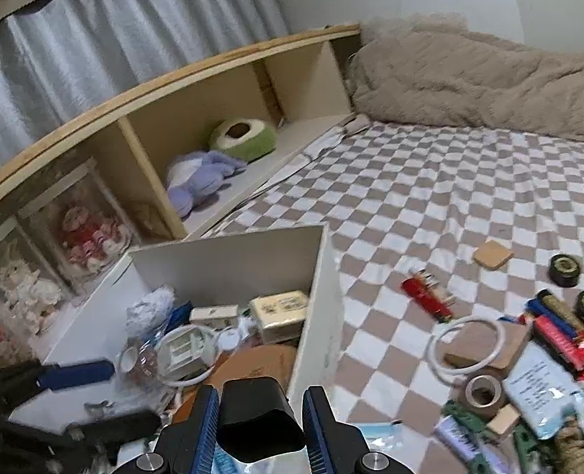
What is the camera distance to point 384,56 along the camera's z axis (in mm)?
914

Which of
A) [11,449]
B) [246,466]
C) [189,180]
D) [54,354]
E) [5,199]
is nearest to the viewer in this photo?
[11,449]

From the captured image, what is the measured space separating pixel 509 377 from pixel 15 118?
0.968 meters

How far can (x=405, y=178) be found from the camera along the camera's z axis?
0.652m

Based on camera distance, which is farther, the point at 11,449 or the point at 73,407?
the point at 73,407

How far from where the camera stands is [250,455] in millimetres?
106

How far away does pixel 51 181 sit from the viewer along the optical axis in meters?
0.473

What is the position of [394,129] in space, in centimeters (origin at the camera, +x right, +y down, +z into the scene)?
(27.8, -30.0, 89.1)

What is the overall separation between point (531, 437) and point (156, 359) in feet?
1.215

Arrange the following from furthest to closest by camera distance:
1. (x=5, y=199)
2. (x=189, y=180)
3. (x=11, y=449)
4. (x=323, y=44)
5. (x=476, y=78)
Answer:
(x=323, y=44) > (x=476, y=78) > (x=189, y=180) > (x=5, y=199) > (x=11, y=449)

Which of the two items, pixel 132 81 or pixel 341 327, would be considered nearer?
pixel 341 327

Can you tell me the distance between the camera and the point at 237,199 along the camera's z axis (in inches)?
27.86

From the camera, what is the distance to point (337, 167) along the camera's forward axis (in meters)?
0.754

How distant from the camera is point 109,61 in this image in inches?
29.16

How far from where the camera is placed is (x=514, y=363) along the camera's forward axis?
0.260 metres

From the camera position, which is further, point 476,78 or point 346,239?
point 476,78

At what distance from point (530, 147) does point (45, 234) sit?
1.005 metres

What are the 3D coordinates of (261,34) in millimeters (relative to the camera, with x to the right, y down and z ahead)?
(-90, -754, 1125)

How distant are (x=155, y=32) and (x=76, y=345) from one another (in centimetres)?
89.6

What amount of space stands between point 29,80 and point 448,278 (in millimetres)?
919

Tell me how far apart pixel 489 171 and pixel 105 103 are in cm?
69.1

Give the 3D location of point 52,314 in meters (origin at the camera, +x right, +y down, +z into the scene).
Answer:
(-0.411, 0.116, 0.485)

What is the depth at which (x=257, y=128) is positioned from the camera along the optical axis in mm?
847
